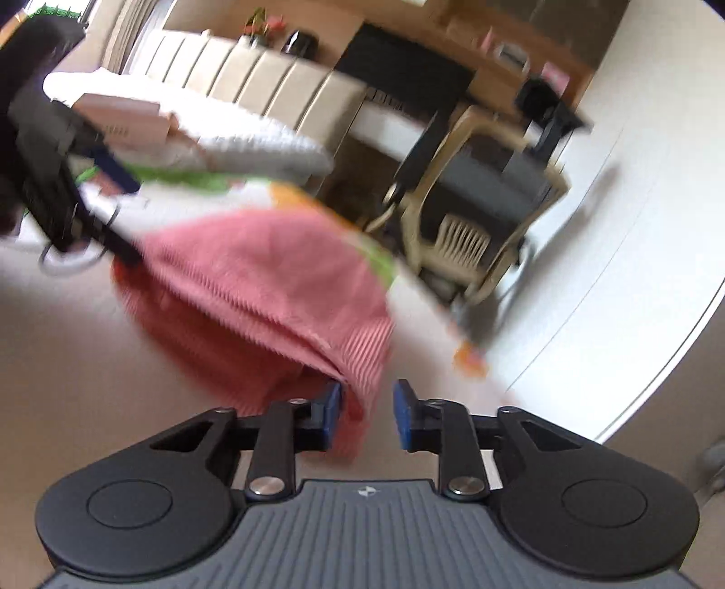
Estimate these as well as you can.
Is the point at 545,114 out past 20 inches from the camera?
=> yes
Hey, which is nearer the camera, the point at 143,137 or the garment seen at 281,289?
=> the garment seen at 281,289
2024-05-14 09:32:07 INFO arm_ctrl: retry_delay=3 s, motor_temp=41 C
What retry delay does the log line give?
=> The log line gives a retry delay of 3 s.
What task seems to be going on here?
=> Folding or handling a pink cloth.
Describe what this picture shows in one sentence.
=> A gripper's view of a pink piece of cloth on a pale surface, with another dark gripper at the left, a chair leaning at an angle in view, and a bed with a padded headboard in the background.
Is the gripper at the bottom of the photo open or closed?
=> The gripper is open, with a gap between its two fingers.
